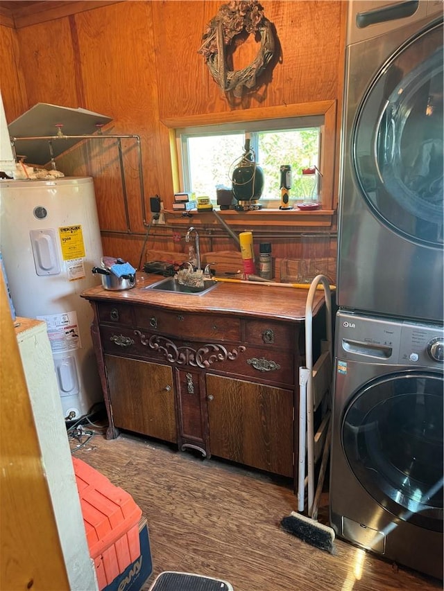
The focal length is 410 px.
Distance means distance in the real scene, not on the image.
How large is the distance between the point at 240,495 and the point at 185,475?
0.31 m

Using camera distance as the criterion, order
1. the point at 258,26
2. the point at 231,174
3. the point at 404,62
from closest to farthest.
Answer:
the point at 404,62 < the point at 258,26 < the point at 231,174

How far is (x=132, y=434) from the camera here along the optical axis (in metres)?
2.46

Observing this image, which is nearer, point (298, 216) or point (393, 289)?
point (393, 289)

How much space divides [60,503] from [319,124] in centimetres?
196

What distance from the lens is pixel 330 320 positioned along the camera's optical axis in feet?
5.88

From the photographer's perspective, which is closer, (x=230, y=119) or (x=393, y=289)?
(x=393, y=289)

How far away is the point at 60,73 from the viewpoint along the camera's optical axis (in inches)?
104

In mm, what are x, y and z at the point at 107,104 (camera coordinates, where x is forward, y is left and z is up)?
(2555, 709, 1190)

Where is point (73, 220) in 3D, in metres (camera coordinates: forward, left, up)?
(2.38, 0.86, 0.43)

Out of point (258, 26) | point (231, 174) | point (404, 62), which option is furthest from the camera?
point (231, 174)

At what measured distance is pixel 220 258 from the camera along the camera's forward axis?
241cm

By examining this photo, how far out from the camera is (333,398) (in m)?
1.56

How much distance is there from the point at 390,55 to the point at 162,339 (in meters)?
1.51

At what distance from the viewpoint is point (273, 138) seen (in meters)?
2.23

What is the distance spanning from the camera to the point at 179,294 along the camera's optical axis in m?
2.09

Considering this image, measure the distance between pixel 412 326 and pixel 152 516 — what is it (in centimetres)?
142

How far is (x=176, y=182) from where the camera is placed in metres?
2.50

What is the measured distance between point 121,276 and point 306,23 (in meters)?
1.51

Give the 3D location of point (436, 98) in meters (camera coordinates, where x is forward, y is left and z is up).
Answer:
(1.17, -0.61, 0.56)

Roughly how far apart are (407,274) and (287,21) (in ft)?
4.64

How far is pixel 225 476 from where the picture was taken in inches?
82.6

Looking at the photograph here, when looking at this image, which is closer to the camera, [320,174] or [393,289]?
[393,289]
